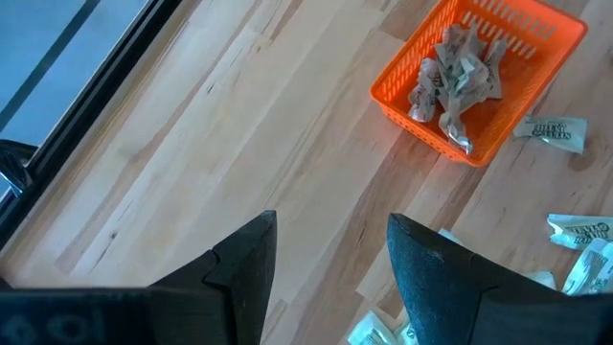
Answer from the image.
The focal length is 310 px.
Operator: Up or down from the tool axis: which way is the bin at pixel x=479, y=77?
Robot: It's up in the gripper's frame.
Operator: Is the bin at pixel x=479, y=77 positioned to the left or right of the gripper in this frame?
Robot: Confirmed: right.
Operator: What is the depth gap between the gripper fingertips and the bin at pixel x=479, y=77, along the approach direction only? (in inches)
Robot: It's 8.2 inches.
